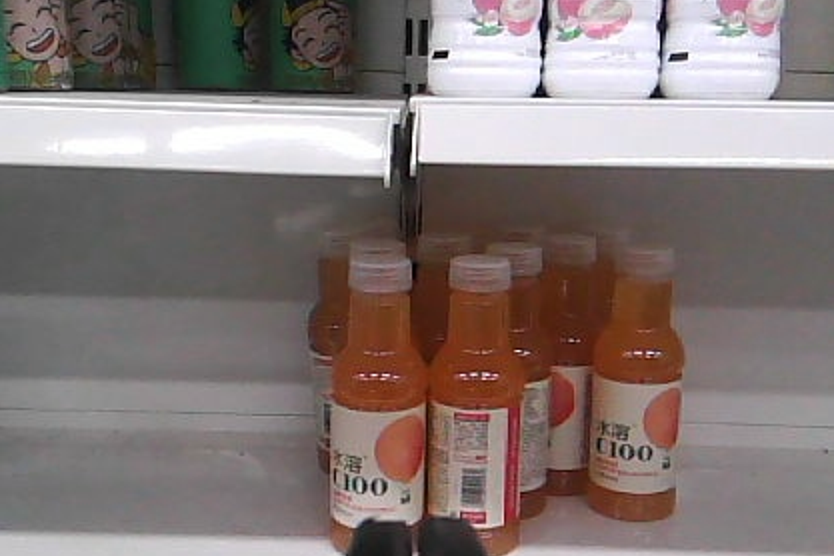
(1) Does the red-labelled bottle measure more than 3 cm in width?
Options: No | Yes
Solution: Yes
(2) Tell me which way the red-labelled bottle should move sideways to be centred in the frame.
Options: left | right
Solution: left
